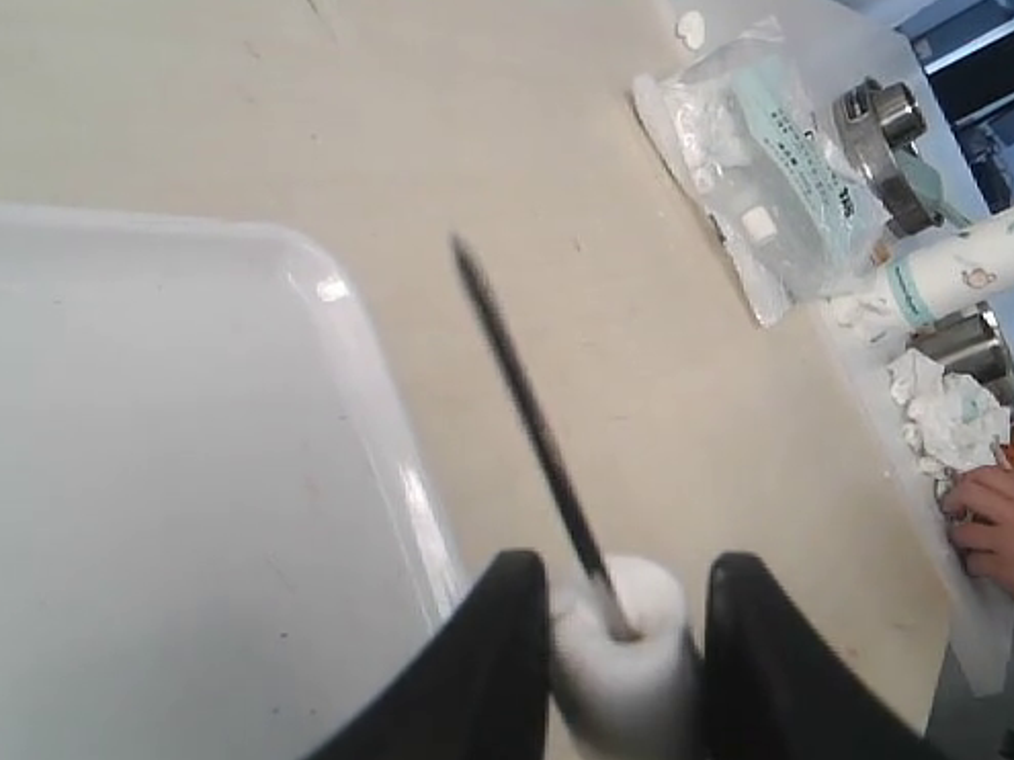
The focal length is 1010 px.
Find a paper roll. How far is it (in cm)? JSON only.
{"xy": [992, 257], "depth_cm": 86.1}
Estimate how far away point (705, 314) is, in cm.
67.2
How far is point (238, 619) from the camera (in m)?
0.288
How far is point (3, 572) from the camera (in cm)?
24.2
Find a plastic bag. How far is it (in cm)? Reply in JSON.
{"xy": [756, 154], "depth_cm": 78.5}
